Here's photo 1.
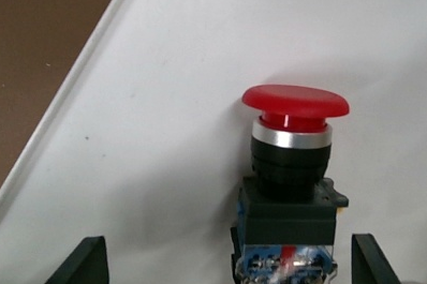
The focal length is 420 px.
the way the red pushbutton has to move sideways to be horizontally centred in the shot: left.
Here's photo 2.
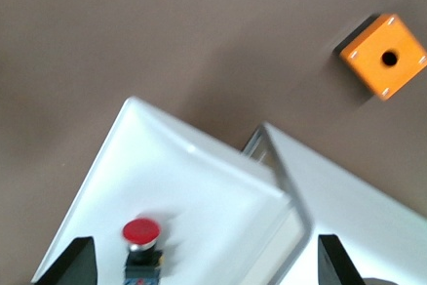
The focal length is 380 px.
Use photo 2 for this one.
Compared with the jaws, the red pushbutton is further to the left in the image.
